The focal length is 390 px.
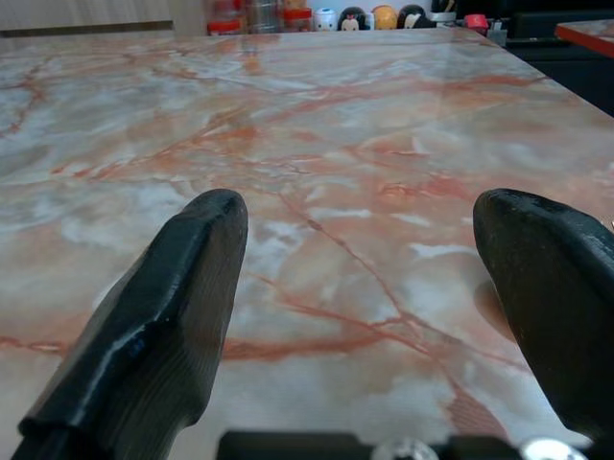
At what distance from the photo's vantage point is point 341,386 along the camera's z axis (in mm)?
135

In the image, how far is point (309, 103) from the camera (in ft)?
1.35

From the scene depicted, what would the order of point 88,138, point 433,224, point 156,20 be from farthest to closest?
point 156,20, point 88,138, point 433,224

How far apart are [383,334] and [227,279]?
0.09 meters

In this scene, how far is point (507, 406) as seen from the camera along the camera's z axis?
0.12 meters

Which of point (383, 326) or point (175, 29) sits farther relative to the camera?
point (175, 29)

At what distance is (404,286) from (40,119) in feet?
1.44

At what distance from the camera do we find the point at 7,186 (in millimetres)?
291

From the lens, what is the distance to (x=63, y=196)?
0.27 meters

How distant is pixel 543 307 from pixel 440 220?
153mm

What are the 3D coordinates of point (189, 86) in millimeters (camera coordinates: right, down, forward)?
(-150, -178, 493)

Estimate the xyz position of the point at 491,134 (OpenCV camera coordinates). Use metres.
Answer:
(0.156, -0.075, 0.320)

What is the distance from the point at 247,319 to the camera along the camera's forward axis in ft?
0.54

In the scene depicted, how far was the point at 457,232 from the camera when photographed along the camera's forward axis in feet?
0.69

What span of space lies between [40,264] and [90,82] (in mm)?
435

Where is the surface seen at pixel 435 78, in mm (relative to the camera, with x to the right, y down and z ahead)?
(155, -175, 456)

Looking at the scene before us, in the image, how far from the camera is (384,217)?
228mm

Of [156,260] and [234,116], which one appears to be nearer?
[156,260]

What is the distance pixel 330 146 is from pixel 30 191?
231 millimetres

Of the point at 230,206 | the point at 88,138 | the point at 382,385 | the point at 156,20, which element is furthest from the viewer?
the point at 156,20

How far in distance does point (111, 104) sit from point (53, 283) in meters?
0.32

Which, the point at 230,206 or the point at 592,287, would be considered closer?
the point at 592,287

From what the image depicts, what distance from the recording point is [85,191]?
0.905 ft
